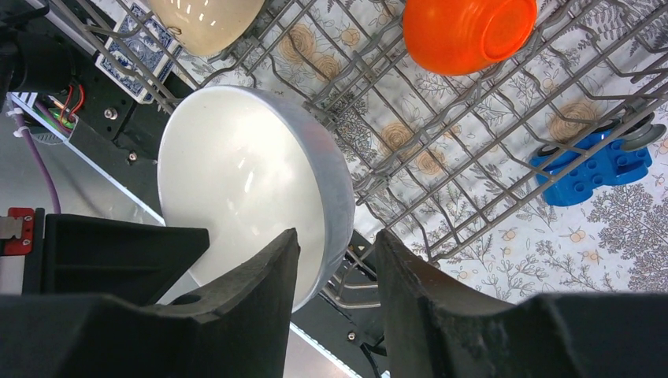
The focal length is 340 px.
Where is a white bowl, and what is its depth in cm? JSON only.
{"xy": [254, 175], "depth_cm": 21.5}
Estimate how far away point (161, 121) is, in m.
0.40
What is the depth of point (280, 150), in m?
0.20
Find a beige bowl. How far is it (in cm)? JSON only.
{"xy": [207, 23], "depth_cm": 28.2}
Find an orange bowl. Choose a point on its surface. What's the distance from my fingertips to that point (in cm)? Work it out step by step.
Where the fingertips would meet: pixel (335, 234), depth ≈ 14.9 cm
Orange bowl: pixel (465, 35), depth ≈ 24.8 cm
Forward = object depth - fingertip depth = 24.8 - 14.9 = 9.9 cm
Right of the fingertips ≈ 9.5 cm
Down from the fingertips ≈ -13.4 cm
Straight-line distance = sqrt(forward^2 + right^2 + down^2) = sqrt(9.9^2 + 9.5^2 + (-13.4)^2) = 19.2 cm
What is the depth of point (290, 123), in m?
0.14
